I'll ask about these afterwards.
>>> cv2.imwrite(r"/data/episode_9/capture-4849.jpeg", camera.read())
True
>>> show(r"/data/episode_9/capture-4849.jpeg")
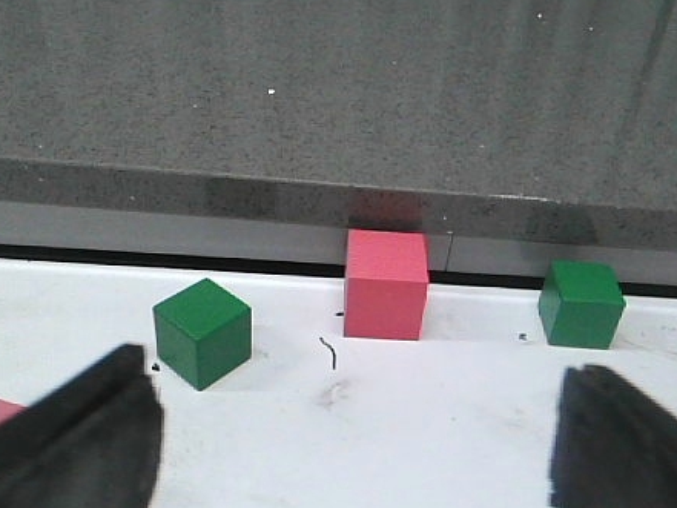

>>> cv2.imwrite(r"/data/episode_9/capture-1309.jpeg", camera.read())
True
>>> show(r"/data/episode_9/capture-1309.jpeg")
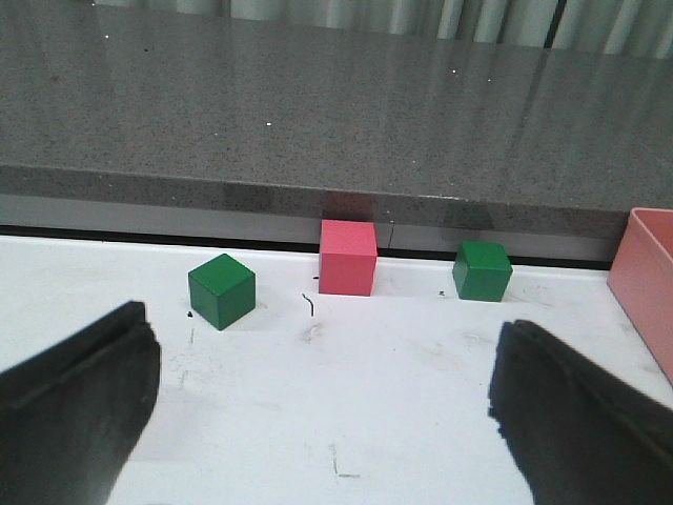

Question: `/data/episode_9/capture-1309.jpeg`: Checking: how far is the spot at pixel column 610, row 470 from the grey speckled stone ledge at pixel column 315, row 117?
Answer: Straight line: 678 millimetres.

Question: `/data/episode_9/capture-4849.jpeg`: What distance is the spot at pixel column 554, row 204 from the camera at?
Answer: That's 582 millimetres.

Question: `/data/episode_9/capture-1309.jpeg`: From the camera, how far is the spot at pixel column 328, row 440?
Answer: It's 432 millimetres away.

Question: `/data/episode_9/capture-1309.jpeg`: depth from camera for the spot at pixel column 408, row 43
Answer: Looks like 1041 millimetres.

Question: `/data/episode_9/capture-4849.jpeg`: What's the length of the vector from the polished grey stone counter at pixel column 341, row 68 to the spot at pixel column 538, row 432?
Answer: Around 409 millimetres, point to point.

